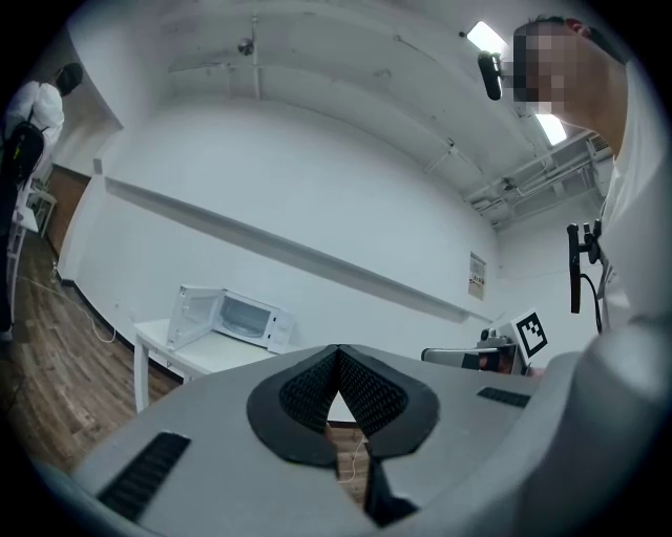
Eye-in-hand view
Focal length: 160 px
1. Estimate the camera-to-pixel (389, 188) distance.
1.47 metres.
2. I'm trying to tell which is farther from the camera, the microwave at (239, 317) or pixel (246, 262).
Pixel (246, 262).
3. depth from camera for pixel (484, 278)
1.74 metres.
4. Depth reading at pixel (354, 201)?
1.33 metres.
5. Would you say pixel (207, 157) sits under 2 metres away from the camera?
Yes.
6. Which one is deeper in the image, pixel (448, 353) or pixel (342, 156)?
Pixel (342, 156).
